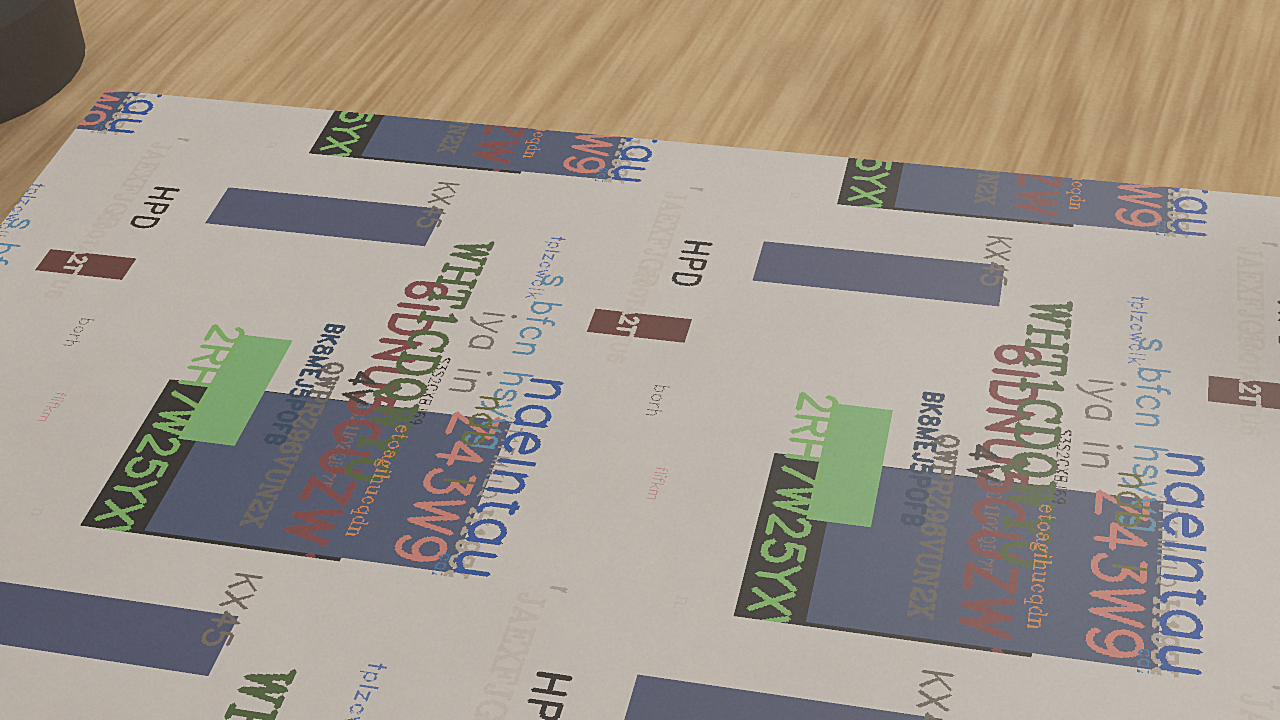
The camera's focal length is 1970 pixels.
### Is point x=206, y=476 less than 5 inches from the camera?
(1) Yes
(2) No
2

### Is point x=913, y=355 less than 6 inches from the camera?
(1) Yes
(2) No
2

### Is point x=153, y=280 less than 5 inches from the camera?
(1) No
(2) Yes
1

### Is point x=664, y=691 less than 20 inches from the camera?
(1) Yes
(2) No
1

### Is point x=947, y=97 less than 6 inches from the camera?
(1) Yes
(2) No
2

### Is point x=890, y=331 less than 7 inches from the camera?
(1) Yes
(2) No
2

